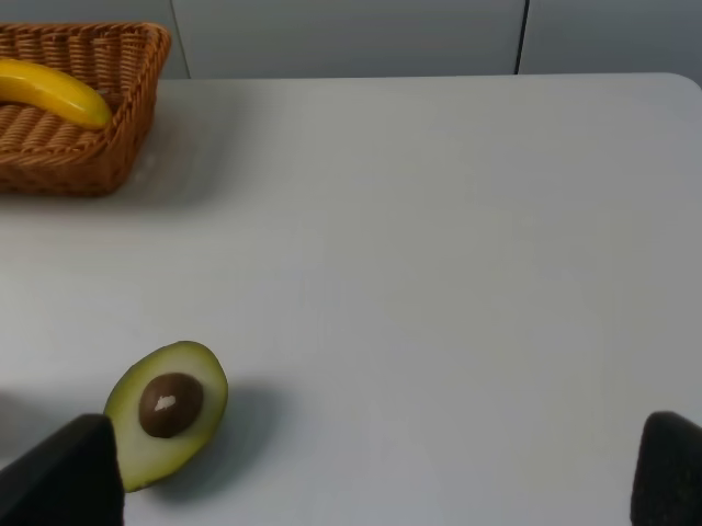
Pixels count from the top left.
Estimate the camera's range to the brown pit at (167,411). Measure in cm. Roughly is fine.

38 cm.

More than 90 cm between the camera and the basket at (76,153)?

No

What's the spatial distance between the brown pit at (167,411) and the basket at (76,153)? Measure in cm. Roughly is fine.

Just about 23 cm.

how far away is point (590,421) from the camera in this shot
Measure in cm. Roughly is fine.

I'd say 41 cm.

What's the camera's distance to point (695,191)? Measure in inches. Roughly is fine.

21 in, roughly.

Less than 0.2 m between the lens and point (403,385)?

No

